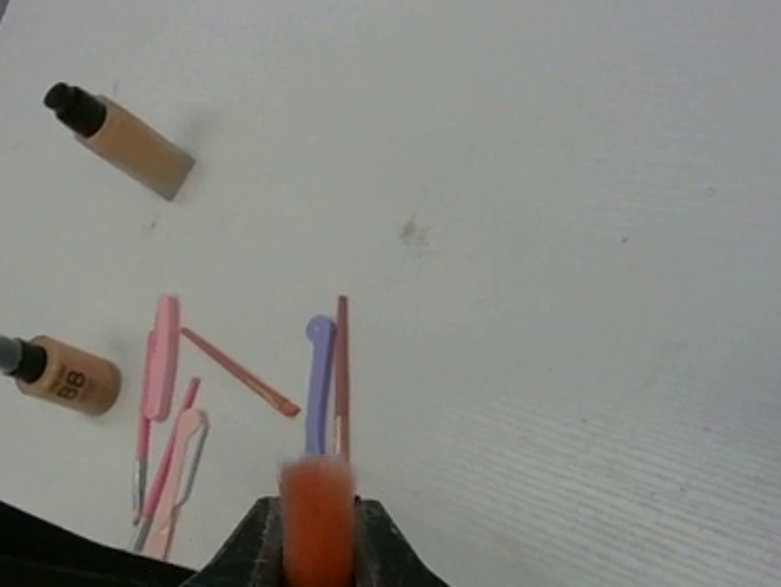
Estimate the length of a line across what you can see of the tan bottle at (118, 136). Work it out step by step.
Physical size ≈ 9.6 cm
Edge pixels: (50, 91), (183, 180)
Apparent size = √((183 - 50)² + (180 - 91)²) = 160 px
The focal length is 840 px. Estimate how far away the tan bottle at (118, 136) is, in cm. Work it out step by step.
Depth = focal length · physical size / apparent size = 840 · 9.6 / 160 = 50.4 cm
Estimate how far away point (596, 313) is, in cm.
36.4
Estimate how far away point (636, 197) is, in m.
0.368
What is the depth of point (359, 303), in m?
0.434
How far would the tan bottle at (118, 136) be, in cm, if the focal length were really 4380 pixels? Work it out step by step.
Depth = focal length · physical size / apparent size = 4380 · 9.6 / 160 = 262.8 cm
